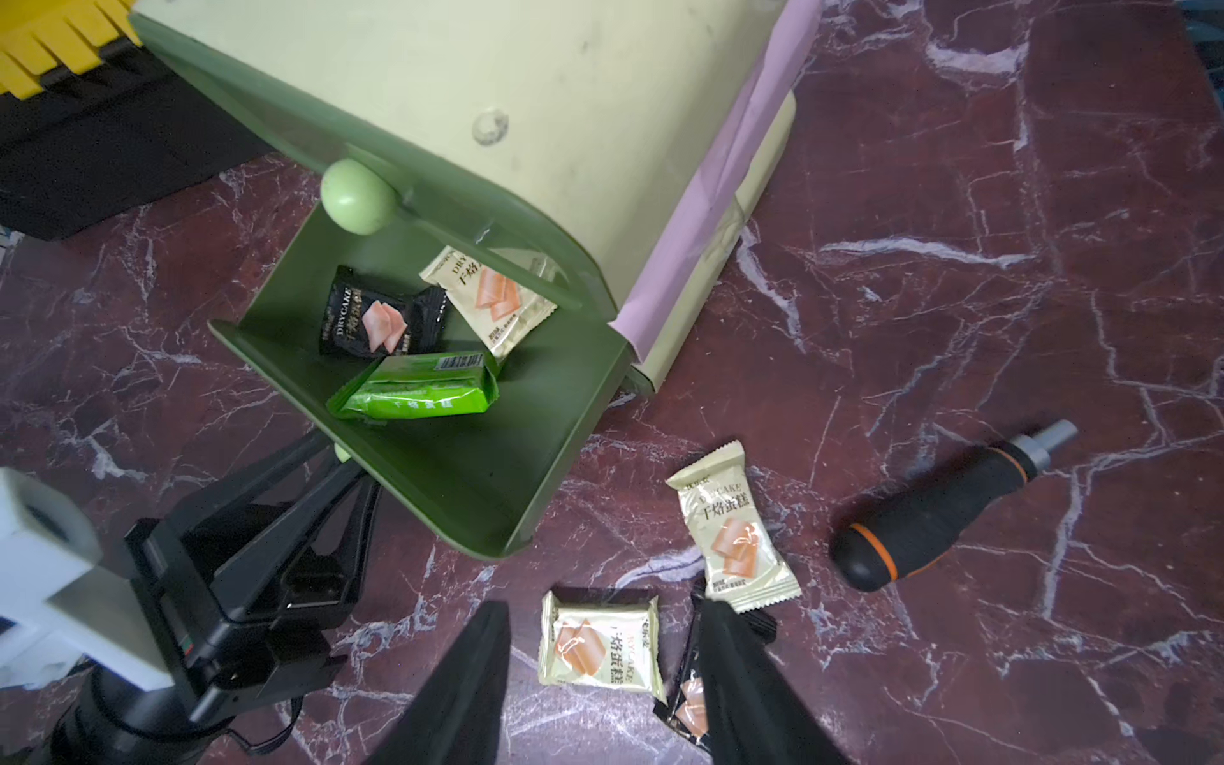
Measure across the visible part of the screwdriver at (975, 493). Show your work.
Actual size: about 13.2 cm
Edge pixels: (840, 570), (1050, 452)
Size in pixels = sqrt((1050 - 840)^2 + (570 - 452)^2) = 241 px
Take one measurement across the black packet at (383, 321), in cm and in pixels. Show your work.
Actual size: about 7.4 cm
Edge pixels: (326, 308), (440, 334)
Size in pixels = sqrt((440 - 326)^2 + (334 - 308)^2) = 117 px
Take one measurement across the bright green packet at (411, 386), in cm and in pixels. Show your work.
Actual size: about 7.7 cm
Edge pixels: (337, 392), (496, 381)
Size in pixels = sqrt((496 - 337)^2 + (392 - 381)^2) = 159 px
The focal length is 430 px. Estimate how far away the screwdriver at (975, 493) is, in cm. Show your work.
Depth = focal length * actual size / size in pixels = 430 * 13.2 / 241 = 23.6 cm
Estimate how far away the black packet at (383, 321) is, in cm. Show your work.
Depth = focal length * actual size / size in pixels = 430 * 7.4 / 117 = 27.2 cm
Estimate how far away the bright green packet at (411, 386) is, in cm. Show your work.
Depth = focal length * actual size / size in pixels = 430 * 7.7 / 159 = 20.8 cm
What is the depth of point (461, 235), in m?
0.158
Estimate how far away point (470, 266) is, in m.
0.249
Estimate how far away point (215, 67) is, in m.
0.134
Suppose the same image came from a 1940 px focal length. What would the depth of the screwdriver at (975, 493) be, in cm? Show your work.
Depth = focal length * actual size / size in pixels = 1940 * 13.2 / 241 = 106.3 cm
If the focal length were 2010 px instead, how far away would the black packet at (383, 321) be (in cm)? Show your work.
Depth = focal length * actual size / size in pixels = 2010 * 7.4 / 117 = 127.1 cm
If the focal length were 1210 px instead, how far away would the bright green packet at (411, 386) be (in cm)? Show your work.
Depth = focal length * actual size / size in pixels = 1210 * 7.7 / 159 = 58.6 cm
